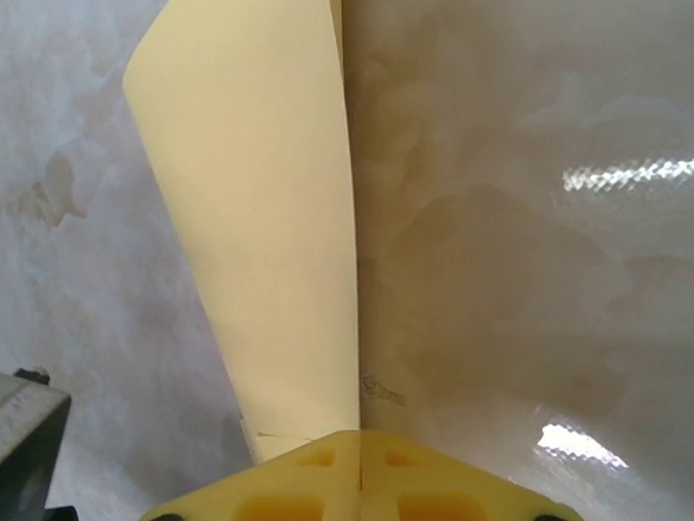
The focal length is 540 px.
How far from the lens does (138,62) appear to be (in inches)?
6.46

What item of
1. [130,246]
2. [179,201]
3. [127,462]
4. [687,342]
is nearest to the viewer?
[687,342]

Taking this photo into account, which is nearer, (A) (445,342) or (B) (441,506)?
(B) (441,506)

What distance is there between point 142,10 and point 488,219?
123 millimetres

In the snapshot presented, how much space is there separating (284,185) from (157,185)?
2.16 inches

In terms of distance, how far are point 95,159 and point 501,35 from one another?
0.497ft

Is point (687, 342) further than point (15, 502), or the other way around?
point (15, 502)

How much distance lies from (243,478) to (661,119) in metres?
0.081

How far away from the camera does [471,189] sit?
4.06 inches

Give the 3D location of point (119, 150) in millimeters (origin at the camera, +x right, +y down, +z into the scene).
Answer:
(-76, -37, 181)

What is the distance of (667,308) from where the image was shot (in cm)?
8.5

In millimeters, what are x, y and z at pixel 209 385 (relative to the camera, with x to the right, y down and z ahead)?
(-43, 39, 172)

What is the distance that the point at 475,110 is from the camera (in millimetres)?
100

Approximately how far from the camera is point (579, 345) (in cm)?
9.5

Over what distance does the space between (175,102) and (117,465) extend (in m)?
0.153

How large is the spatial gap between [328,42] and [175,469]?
0.156 m

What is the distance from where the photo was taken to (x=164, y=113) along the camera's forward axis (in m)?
0.163

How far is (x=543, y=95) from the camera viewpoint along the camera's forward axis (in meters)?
0.092

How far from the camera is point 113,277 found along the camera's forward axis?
199mm

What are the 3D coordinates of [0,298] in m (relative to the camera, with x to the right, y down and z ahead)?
(-0.177, 0.019, 0.279)

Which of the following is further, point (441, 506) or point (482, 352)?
point (482, 352)

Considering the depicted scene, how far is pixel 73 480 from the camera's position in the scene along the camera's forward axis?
0.851 feet

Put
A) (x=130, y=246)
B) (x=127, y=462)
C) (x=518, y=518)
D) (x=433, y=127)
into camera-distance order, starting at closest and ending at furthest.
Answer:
(x=518, y=518)
(x=433, y=127)
(x=130, y=246)
(x=127, y=462)
